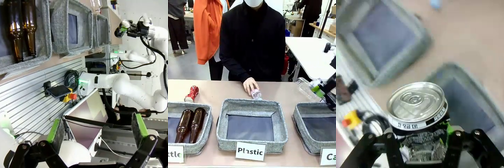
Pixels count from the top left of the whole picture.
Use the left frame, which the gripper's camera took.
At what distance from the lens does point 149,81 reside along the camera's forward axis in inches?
125.89

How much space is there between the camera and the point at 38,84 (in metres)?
0.631

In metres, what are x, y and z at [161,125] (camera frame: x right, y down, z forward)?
(2.387, 1.235, 3.250)

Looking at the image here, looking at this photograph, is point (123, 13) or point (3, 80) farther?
point (123, 13)

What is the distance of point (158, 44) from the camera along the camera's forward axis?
649 millimetres

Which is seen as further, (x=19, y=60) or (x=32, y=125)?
(x=32, y=125)

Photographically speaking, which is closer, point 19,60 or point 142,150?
point 142,150

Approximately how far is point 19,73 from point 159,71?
11.229 ft

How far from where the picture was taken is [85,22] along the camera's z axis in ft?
2.134

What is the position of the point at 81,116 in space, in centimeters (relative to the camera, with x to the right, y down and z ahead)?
(-1.8, 24.5, 95.0)

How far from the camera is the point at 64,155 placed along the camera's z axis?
0.786 ft

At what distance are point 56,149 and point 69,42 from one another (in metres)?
0.567

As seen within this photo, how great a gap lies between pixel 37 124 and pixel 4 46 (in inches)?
18.89

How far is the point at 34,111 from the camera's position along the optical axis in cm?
61.9

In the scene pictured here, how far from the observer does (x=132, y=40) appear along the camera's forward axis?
9.547 ft

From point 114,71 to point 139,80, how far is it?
1395mm

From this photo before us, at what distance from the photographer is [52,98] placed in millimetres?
752

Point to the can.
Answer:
(121, 30)
